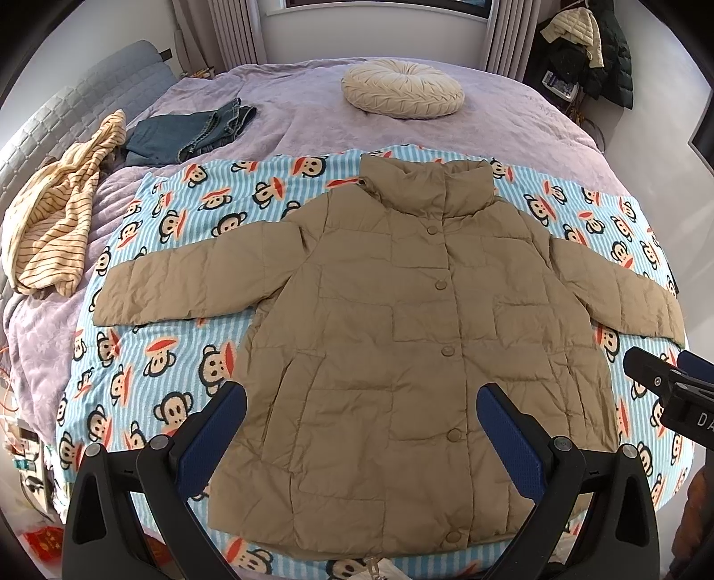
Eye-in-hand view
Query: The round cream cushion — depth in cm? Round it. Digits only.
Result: 55
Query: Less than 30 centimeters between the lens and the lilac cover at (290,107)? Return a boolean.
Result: false
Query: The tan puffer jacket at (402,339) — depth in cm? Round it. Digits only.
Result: 34
